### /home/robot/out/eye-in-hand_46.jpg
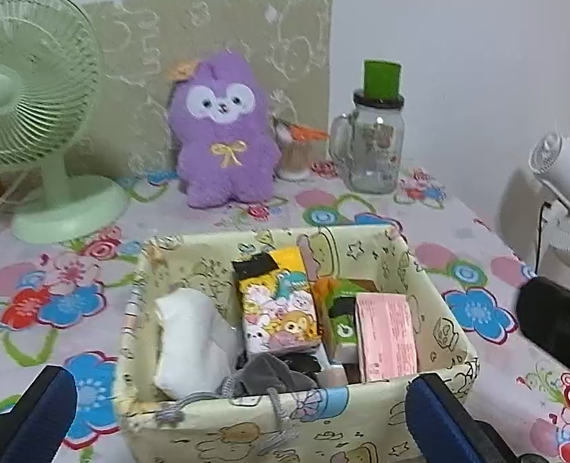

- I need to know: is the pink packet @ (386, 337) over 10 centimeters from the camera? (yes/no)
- yes
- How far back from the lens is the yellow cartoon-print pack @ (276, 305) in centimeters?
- 27.8 centimeters
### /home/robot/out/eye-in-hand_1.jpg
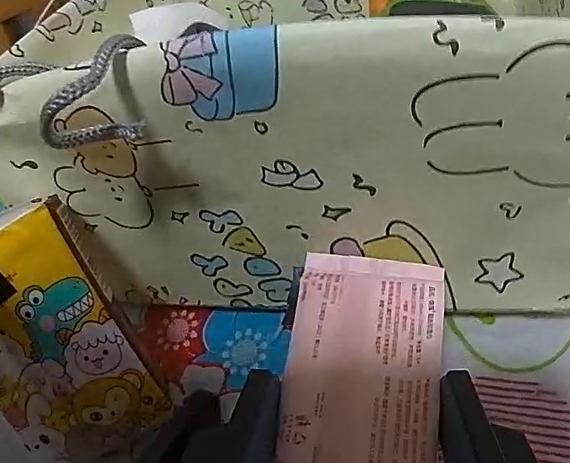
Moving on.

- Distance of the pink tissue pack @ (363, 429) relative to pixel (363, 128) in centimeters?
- 6.7 centimeters
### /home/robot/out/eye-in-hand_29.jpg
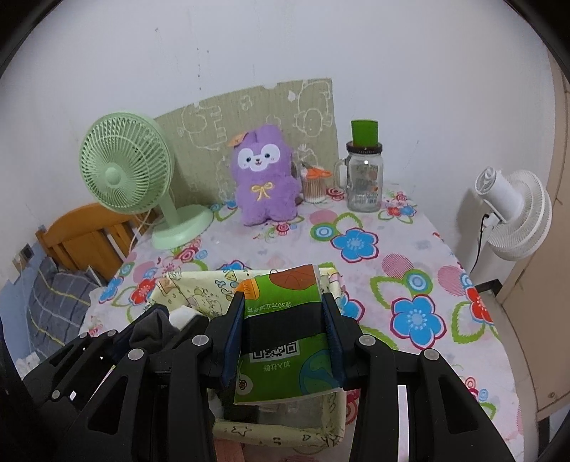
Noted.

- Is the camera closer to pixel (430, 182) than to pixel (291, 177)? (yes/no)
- no
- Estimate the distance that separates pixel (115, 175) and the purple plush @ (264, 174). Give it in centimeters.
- 28.9 centimeters
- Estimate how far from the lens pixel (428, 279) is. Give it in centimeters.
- 27.4 centimeters
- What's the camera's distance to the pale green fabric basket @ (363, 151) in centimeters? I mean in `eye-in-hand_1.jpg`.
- 11.3 centimeters
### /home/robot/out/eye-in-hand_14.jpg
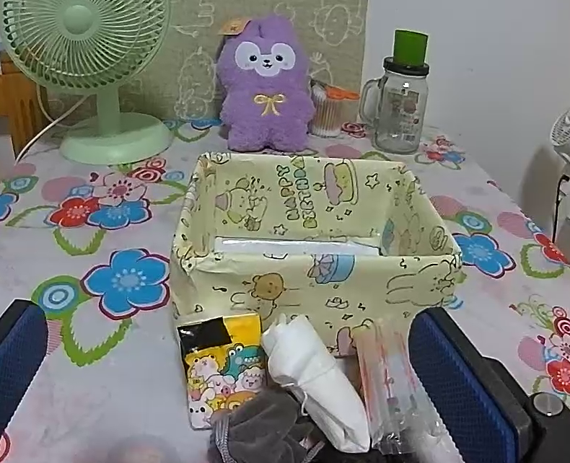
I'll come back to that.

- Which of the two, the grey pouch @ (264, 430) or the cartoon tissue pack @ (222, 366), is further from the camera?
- the cartoon tissue pack
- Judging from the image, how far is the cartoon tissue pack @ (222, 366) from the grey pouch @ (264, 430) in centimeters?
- 5.5 centimeters
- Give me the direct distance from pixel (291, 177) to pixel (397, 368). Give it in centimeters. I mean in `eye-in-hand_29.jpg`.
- 42.4 centimeters
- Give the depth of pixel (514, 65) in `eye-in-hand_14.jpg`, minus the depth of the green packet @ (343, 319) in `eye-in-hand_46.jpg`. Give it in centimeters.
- 48.9 centimeters
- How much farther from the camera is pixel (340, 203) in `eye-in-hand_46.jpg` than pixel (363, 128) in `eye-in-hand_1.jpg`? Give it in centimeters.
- 46.2 centimeters
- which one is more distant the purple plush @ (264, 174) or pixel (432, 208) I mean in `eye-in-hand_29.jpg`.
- pixel (432, 208)
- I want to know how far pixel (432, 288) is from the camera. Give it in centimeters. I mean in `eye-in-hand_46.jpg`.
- 26.0 centimeters
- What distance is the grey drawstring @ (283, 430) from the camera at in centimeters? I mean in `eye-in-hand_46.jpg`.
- 19.2 centimeters
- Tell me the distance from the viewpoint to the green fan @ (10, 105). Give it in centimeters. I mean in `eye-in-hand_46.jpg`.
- 33.7 centimeters
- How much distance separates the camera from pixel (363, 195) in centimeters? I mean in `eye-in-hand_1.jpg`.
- 12.2 centimeters
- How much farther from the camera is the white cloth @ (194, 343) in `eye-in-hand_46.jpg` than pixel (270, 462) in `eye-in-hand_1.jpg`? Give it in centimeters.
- 14.8 centimeters
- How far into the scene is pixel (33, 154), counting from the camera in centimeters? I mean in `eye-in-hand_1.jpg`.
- 13.3 centimeters
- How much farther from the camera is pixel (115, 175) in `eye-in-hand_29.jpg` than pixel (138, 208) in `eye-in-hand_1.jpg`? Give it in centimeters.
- 14.5 centimeters
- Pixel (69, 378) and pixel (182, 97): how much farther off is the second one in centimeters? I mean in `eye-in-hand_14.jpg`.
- 43.7 centimeters
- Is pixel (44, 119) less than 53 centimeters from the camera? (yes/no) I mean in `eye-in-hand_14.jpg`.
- no
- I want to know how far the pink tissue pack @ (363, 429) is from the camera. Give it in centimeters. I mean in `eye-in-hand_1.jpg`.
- 11.1 centimeters
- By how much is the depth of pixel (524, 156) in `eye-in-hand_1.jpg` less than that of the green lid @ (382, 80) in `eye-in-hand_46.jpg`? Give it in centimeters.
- 42.5 centimeters
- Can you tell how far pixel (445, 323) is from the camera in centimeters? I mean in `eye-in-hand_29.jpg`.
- 21.3 centimeters
